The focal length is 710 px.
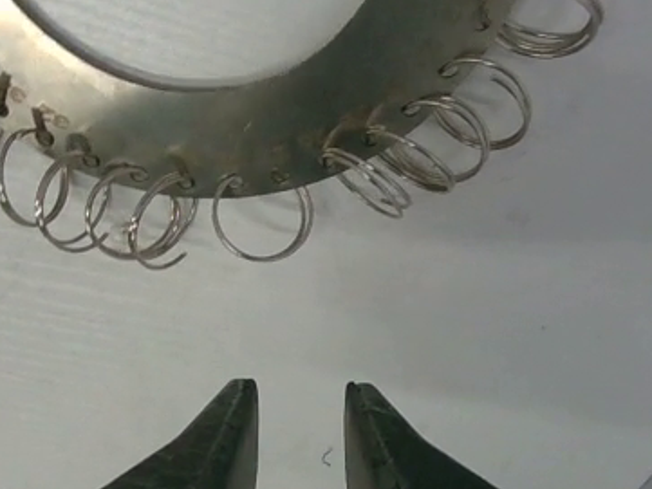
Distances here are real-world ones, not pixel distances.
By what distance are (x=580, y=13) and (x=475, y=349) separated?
9.5 cm

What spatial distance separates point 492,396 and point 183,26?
13.9cm

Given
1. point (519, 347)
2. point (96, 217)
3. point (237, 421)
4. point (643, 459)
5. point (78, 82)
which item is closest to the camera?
point (237, 421)

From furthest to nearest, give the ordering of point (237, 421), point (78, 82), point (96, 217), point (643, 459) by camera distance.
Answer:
point (643, 459) → point (96, 217) → point (78, 82) → point (237, 421)

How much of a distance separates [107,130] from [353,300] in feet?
0.255

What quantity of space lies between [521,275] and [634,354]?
0.048 metres

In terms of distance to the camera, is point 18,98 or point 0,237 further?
point 0,237

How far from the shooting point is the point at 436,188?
0.567 feet

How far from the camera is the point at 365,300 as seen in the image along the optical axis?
7.74 inches

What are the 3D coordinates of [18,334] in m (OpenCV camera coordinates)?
(-0.090, 0.026, 0.205)

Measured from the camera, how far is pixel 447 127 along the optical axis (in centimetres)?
16.7

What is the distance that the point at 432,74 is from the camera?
0.158 meters

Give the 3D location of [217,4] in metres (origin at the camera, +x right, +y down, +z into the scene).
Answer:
(-0.023, -0.050, 0.153)

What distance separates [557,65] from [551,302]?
0.067 m

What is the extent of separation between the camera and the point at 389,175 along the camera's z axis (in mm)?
176

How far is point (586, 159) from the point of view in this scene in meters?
0.172

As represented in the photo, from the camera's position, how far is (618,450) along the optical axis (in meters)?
0.231

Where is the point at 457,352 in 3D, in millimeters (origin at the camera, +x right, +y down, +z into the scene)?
(38, 32, 207)

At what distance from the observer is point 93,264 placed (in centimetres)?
19.0

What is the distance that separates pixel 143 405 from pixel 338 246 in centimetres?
8.6

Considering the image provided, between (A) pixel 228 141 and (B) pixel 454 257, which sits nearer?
(A) pixel 228 141

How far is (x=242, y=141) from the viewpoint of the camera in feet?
0.547

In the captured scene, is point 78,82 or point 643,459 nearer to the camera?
point 78,82
